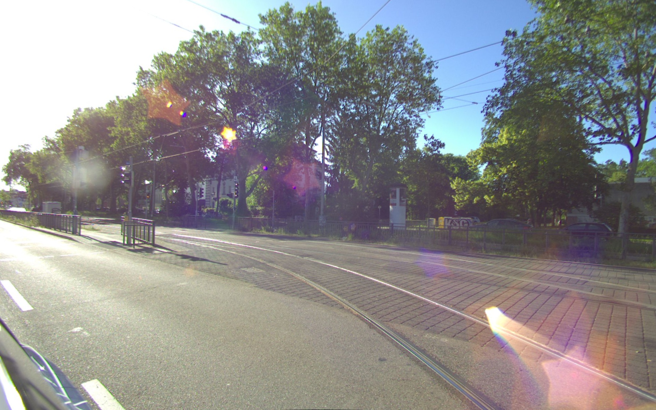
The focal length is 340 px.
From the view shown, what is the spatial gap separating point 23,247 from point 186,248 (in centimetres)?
624

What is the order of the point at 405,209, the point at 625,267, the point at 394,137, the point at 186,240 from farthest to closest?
the point at 394,137
the point at 405,209
the point at 186,240
the point at 625,267

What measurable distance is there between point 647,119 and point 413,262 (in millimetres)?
19566

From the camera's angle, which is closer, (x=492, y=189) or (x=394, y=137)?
(x=394, y=137)

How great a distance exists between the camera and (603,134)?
21.9 metres

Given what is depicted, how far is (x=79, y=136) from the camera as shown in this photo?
50.0 meters

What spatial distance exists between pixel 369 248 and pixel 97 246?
10650 millimetres

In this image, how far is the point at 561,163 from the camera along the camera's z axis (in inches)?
852

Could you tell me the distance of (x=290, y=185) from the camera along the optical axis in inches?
2241

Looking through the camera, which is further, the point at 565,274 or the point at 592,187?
the point at 592,187

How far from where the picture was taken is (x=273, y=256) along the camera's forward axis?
10.7 meters

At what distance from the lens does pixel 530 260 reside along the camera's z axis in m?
10.7

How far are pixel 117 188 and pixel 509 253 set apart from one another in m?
70.9

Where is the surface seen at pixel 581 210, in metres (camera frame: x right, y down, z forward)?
(32.46, 0.83, 42.84)

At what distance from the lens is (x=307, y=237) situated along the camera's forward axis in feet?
59.9

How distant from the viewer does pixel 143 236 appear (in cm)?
1409

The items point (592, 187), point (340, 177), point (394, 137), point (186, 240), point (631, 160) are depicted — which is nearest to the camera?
point (186, 240)

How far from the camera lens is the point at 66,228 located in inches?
722

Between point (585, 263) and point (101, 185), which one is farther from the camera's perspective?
point (101, 185)

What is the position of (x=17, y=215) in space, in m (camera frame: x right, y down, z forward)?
(-28.46, 1.02, 31.75)

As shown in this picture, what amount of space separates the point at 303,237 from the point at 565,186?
3276 centimetres

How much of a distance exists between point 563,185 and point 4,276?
45126 millimetres

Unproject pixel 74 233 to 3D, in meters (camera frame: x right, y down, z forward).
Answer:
(-12.44, 1.43, 17.10)
